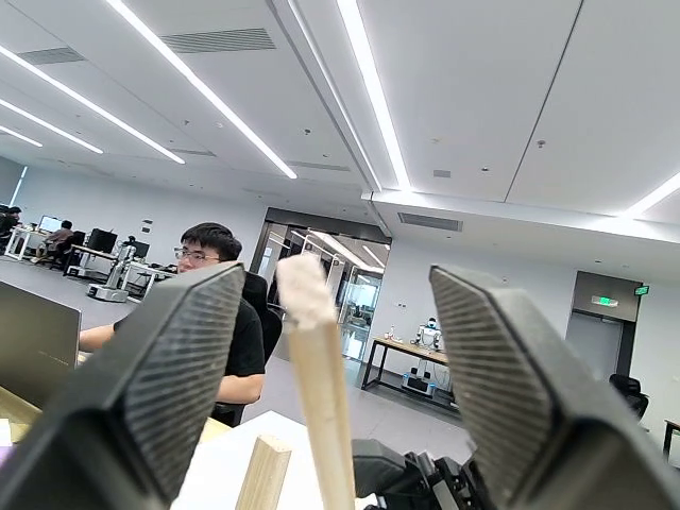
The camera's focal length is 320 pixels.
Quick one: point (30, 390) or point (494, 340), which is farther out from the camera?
Measured from the camera, the farther of point (494, 340) and point (30, 390) is point (30, 390).
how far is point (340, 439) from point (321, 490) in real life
In the real scene, point (321, 490) and point (340, 439) are separated by 24 millimetres, point to point.
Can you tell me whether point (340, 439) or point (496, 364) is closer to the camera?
From the camera's viewpoint, the closer of point (340, 439) and point (496, 364) is point (496, 364).
